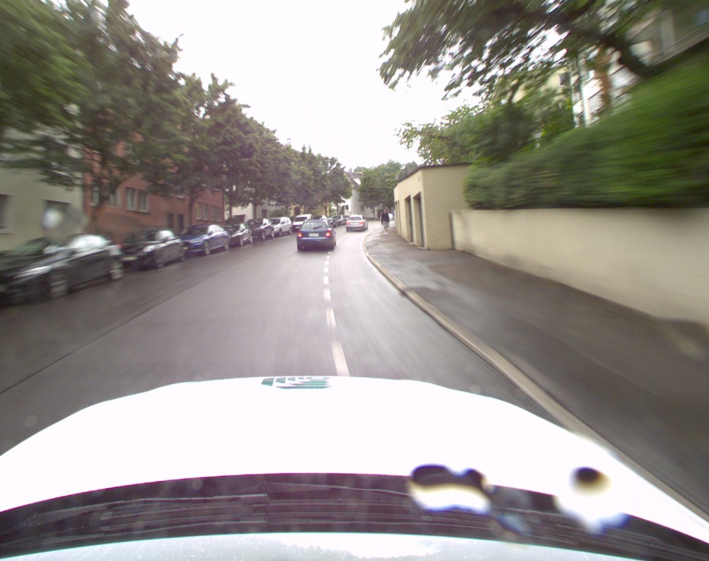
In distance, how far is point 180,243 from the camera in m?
16.3

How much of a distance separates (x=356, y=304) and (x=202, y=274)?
584cm

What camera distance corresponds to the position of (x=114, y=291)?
30.8 ft

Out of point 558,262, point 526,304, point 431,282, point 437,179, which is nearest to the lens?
point 526,304

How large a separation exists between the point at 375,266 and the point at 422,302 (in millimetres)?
5650

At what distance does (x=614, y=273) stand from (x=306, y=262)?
9.33 m

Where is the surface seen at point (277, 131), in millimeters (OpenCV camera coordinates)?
(-7317, -13865, 37882)

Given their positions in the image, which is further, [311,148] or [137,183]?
[311,148]

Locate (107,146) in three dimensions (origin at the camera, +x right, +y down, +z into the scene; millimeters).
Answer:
(-9811, -5165, 14899)

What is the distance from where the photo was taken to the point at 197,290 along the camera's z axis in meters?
8.88

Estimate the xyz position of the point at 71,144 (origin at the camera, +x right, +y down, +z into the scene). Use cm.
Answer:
(-1161, -539, 1520)

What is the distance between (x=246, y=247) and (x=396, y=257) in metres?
11.0

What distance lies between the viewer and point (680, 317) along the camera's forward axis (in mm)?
5620

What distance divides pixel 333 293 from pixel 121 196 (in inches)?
778

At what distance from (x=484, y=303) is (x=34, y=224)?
714 inches

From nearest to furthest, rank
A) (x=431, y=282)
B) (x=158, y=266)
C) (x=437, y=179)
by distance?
(x=431, y=282)
(x=158, y=266)
(x=437, y=179)

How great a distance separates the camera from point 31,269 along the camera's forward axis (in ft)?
26.3

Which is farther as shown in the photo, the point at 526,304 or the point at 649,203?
the point at 526,304

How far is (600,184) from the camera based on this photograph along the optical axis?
241 inches

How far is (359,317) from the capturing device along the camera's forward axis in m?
6.85

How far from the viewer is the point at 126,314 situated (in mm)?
6691

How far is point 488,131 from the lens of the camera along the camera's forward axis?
37.3 feet

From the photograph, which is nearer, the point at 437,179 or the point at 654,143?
the point at 654,143
